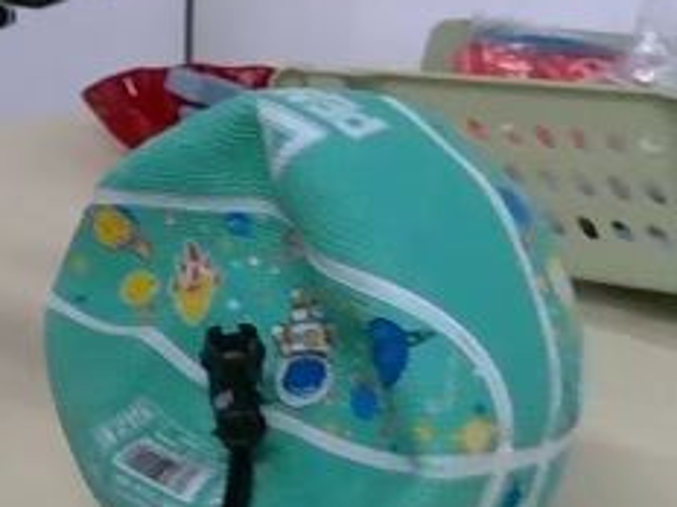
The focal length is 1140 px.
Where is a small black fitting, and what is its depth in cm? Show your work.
Pixel: (231, 354)
Edge pixels: (233, 330), (233, 447)
Size in pixels = 447 − 330 = 117 px
Real size ≈ 3.5 cm
Distance = focal length × real size / size in pixels = 1140 × 3.5 / 117 = 34.1 cm
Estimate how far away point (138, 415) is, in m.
0.348
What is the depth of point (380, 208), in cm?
30.8
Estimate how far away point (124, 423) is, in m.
0.349
